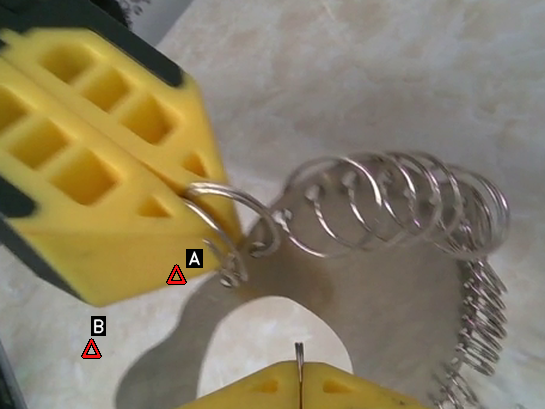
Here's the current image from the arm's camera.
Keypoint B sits 0.414 m from the camera.
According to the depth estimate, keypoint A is 0.106 m from the camera.
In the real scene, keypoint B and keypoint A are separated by 0.354 m, point to point.
